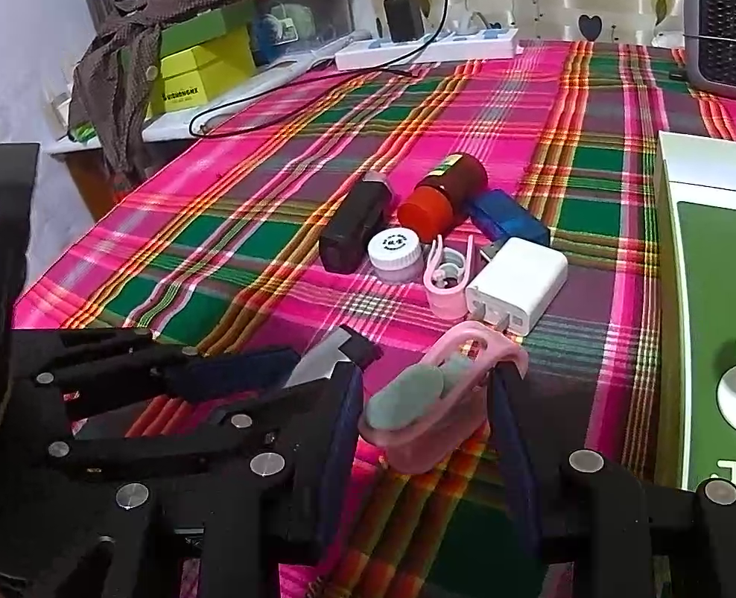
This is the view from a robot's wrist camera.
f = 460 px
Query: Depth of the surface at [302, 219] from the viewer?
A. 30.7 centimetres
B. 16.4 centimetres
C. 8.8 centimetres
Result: A
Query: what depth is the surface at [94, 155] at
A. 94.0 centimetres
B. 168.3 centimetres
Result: A
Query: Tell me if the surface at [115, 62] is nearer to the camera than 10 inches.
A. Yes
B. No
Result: B
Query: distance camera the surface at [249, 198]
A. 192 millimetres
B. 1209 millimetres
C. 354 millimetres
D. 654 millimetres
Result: C
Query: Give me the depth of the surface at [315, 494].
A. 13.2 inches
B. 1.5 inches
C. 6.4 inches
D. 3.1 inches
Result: D
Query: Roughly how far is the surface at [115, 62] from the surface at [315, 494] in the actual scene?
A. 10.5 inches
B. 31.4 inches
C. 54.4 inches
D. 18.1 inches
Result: B
